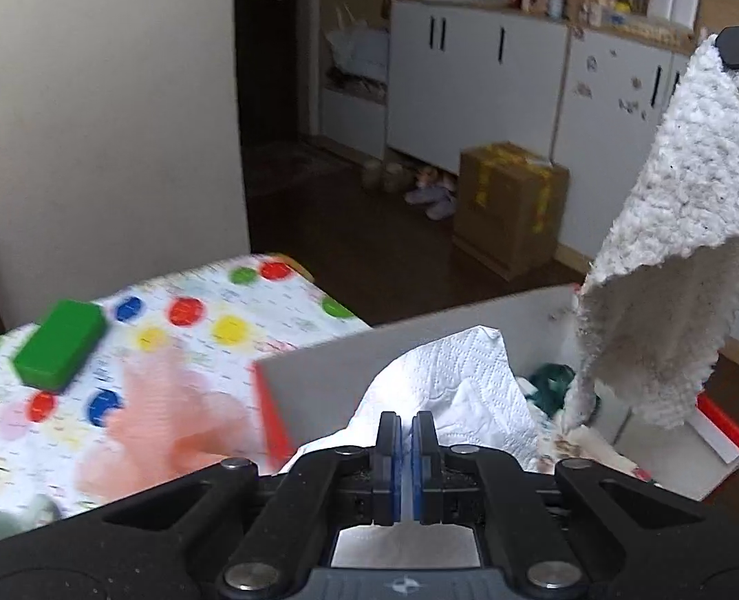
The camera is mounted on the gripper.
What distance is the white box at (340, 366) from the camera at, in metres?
0.357 m
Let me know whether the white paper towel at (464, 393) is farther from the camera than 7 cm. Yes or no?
Yes
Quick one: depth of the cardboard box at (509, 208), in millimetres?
1771 mm
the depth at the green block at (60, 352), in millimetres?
434 mm
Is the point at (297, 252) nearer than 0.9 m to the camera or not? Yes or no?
No
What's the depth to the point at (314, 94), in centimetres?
292.7 cm
